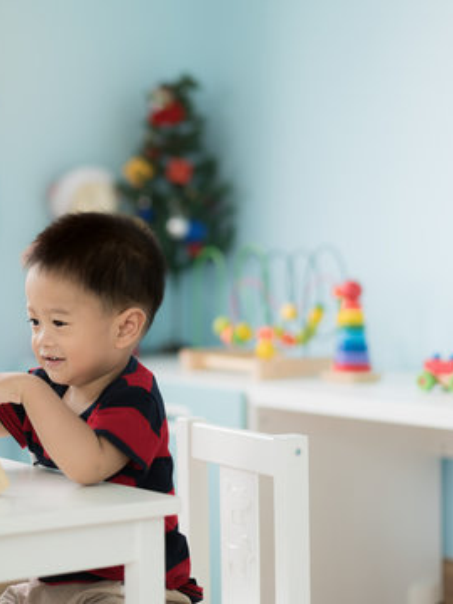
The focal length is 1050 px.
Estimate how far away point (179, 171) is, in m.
3.209
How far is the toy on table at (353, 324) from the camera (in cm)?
248.6
